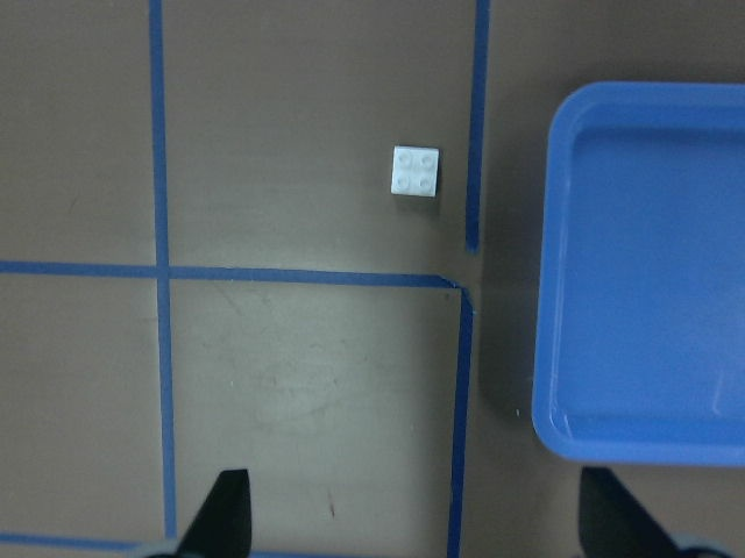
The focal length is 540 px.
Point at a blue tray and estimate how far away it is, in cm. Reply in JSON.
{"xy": [640, 345], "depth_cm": 41.8}
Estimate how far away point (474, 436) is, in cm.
43.8
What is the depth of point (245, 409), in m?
0.444
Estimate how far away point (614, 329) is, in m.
0.417
